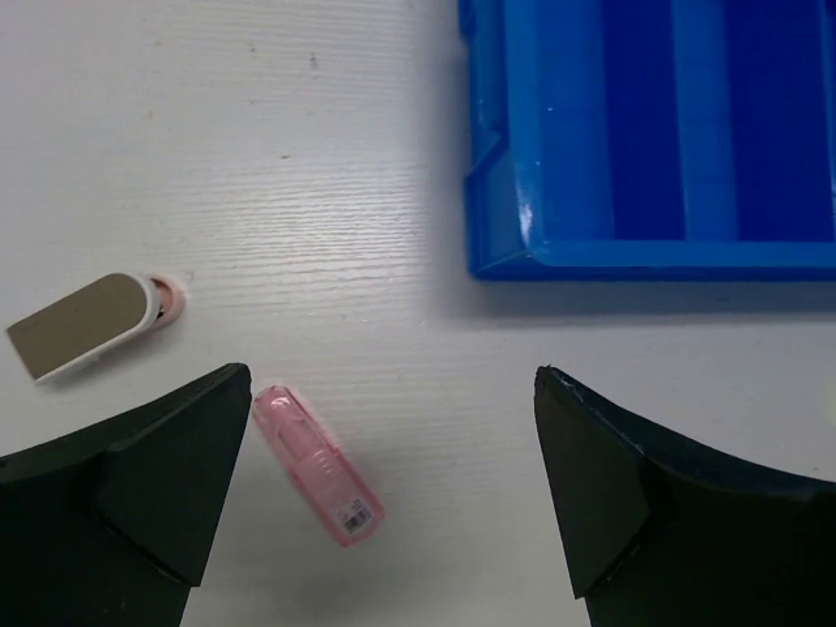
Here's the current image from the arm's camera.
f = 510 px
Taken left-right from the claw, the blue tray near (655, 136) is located 5 inches to the right.
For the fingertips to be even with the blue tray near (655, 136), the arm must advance 6 inches.
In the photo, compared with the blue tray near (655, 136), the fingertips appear lower.
